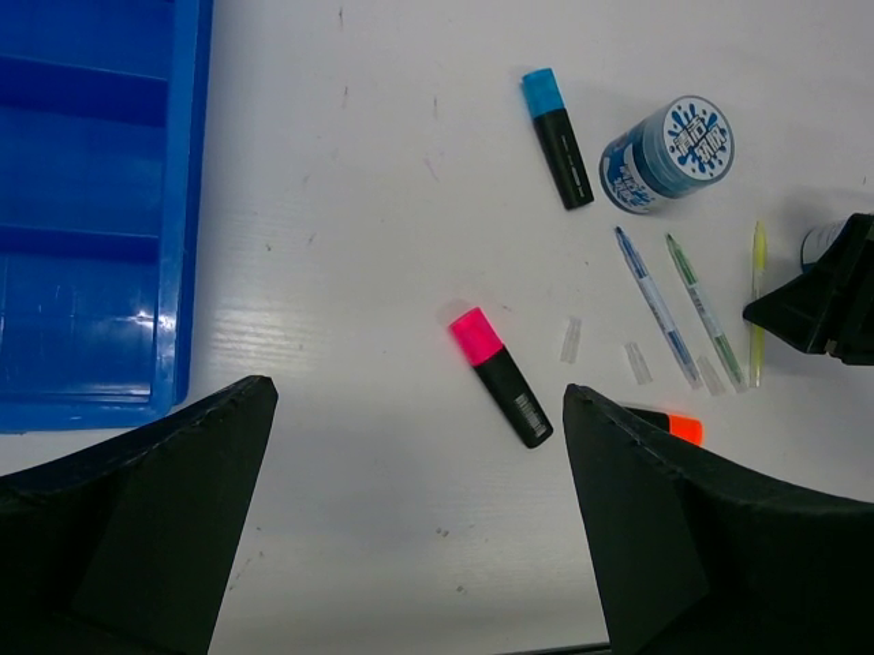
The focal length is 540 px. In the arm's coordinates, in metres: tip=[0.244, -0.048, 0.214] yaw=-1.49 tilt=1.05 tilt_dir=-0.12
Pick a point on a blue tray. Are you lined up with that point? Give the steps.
Blue tray: pixel (101, 75)
Where the gripper would land if lowered vertically: (326, 398)
Gap right in the image ~ -0.126 m
Gap up in the image ~ 0.160 m
Image right, in the arm's axes = (cos(yaw), sin(yaw)) = (cos(-1.49), sin(-1.49)) = (0.081, -0.997)
Image up, in the arm's axes = (-sin(yaw), cos(yaw)) = (0.997, 0.081)
Move = gap right * image right + gap up * image up = -0.126 * (0.081, -0.997) + 0.160 * (0.997, 0.081) = (0.149, 0.139) m
Goal = tip + move = (0.244, -0.048) + (0.149, 0.139) = (0.393, 0.091) m
Length of the move = sqrt(0.149**2 + 0.139**2) = 0.204 m
Lined up (within 0.02 m)? 0.204 >= 0.02, so no
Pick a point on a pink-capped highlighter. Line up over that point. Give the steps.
Pink-capped highlighter: pixel (484, 348)
Where the gripper would land if lowered vertically: (326, 398)
Gap right in the image ~ 0.101 m
Gap up in the image ~ 0.034 m
Image right, in the arm's axes = (cos(yaw), sin(yaw)) = (cos(-1.49), sin(-1.49)) = (0.081, -0.997)
Image up, in the arm's axes = (-sin(yaw), cos(yaw)) = (0.997, 0.081)
Move = gap right * image right + gap up * image up = 0.101 * (0.081, -0.997) + 0.034 * (0.997, 0.081) = (0.042, -0.098) m
Goal = tip + move = (0.244, -0.048) + (0.042, -0.098) = (0.286, -0.146) m
Length of the move = sqrt(0.042**2 + (-0.098)**2) = 0.107 m
Already lined up (within 0.02 m)? 0.107 >= 0.02, so no
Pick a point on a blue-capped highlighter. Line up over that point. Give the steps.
Blue-capped highlighter: pixel (541, 92)
Where the gripper would land if lowered vertically: (326, 398)
Gap right in the image ~ 0.145 m
Gap up in the image ~ 0.225 m
Image right, in the arm's axes = (cos(yaw), sin(yaw)) = (cos(-1.49), sin(-1.49)) = (0.081, -0.997)
Image up, in the arm's axes = (-sin(yaw), cos(yaw)) = (0.997, 0.081)
Move = gap right * image right + gap up * image up = 0.145 * (0.081, -0.997) + 0.225 * (0.997, 0.081) = (0.236, -0.126) m
Goal = tip + move = (0.244, -0.048) + (0.236, -0.126) = (0.480, -0.174) m
Length of the move = sqrt(0.236**2 + (-0.126)**2) = 0.268 m
Already lined up (within 0.02 m)? 0.268 >= 0.02, so no
